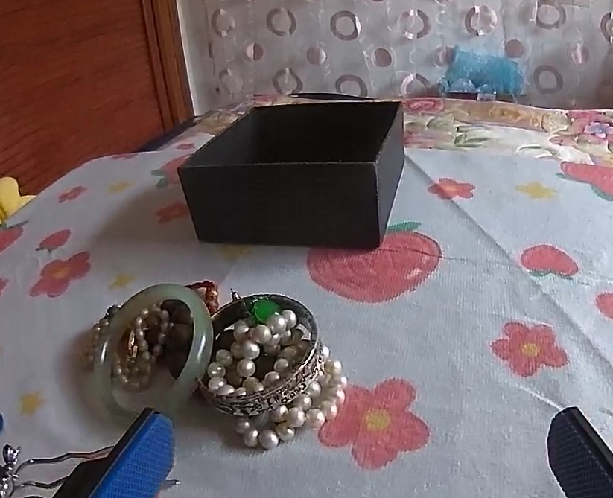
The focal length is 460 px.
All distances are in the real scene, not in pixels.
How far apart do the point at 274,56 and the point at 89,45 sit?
1257 mm

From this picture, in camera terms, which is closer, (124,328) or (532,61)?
(124,328)

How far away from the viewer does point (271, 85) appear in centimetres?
226.5

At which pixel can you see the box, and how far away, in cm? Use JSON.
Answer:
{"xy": [297, 172], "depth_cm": 26.0}

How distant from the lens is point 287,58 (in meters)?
2.163

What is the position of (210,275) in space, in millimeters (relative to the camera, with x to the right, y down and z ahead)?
(-59, 16, 279)

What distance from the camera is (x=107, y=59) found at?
1.138 meters

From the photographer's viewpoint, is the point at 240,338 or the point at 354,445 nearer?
the point at 354,445

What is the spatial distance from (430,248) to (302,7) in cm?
208.0

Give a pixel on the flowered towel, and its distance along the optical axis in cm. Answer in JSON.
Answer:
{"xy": [512, 305], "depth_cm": 21.7}

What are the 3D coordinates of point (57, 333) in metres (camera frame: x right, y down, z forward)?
(-0.156, 0.049, 0.253)

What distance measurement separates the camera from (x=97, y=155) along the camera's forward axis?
1160 mm

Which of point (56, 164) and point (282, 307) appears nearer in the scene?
point (282, 307)

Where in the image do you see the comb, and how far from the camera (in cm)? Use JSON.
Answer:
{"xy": [13, 472], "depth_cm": 16.7}

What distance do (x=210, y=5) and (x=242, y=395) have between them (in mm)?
2392

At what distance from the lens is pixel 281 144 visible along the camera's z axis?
384mm

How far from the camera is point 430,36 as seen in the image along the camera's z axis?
1906 millimetres

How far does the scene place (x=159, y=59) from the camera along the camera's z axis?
53.48 inches

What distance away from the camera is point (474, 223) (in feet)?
0.939

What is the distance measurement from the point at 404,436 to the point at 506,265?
128 mm
